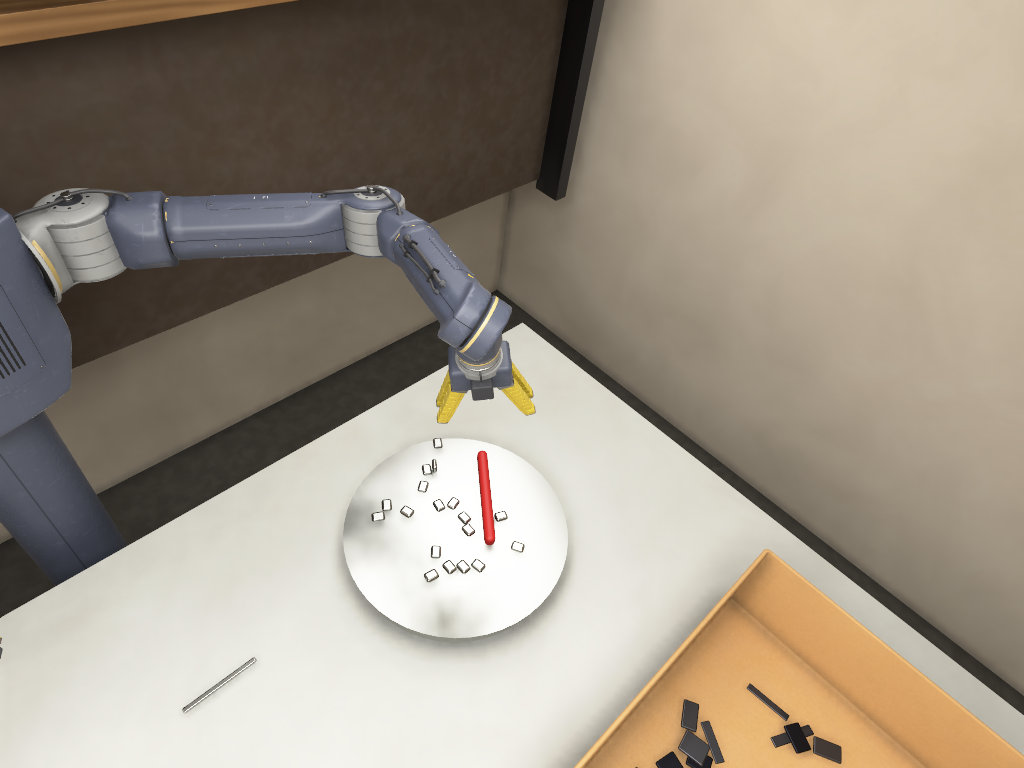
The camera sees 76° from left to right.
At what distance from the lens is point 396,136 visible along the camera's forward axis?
67.38 inches

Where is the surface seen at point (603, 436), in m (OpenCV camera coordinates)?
(0.222, 0.127, 1.591)

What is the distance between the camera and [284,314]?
2.22 m

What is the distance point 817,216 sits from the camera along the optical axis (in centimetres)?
181.2

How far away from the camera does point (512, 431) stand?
61.72 inches

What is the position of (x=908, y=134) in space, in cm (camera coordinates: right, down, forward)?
(94.6, -59.5, 156.5)

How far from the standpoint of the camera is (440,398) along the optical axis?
1053 millimetres

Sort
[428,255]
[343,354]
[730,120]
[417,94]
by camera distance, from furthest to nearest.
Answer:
1. [343,354]
2. [730,120]
3. [417,94]
4. [428,255]

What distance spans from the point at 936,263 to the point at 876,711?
108.9 centimetres

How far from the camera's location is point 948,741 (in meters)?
1.09

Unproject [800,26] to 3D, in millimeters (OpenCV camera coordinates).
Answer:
(716, -887, 1627)

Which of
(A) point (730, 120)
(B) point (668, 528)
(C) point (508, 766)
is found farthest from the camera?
(A) point (730, 120)

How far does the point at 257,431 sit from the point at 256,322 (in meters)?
0.43

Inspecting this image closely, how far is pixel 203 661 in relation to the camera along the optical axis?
1139mm

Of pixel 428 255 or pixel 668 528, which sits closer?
pixel 428 255

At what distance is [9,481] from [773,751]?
137.8 centimetres

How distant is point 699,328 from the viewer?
2293mm

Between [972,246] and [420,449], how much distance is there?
139.5cm

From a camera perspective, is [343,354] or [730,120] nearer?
[730,120]

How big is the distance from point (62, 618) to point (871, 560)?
2.27 meters

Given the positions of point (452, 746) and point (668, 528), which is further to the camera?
point (668, 528)

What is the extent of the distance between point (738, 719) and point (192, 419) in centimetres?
187.2

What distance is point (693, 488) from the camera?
151.7 cm
